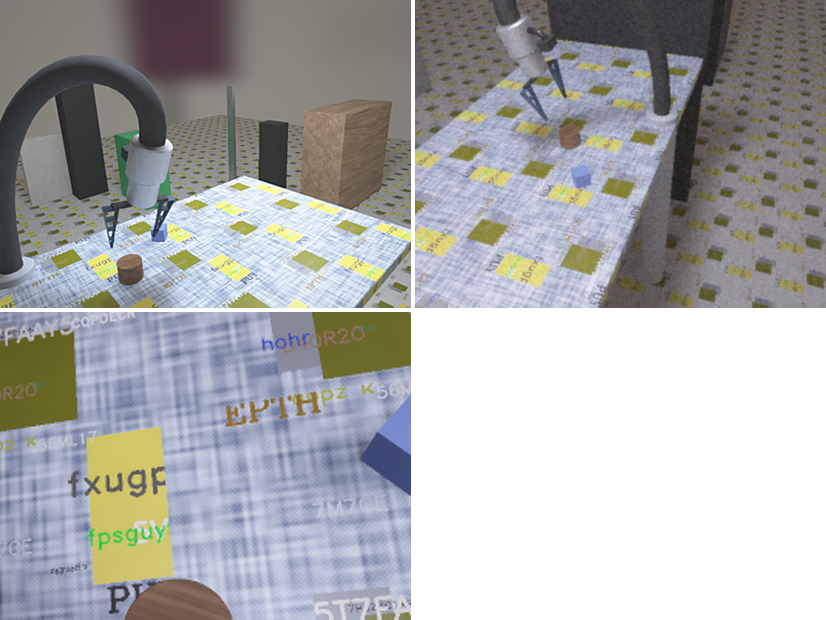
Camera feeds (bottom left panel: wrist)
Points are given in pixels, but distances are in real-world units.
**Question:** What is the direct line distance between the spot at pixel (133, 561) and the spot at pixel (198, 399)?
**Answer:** Around 10.7 cm

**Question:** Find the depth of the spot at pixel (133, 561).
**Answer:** Around 26.9 cm

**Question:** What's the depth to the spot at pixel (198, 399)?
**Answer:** Around 30.5 cm

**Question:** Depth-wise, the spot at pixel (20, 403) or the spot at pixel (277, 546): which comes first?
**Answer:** The spot at pixel (277, 546)

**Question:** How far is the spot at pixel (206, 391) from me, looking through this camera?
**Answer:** Around 30.6 cm

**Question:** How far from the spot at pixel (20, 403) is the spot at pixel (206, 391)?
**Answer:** Around 12.1 cm

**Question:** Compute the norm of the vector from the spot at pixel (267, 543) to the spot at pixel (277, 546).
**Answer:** Around 0.5 cm

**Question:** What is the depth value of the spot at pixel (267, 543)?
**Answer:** Around 26.8 cm

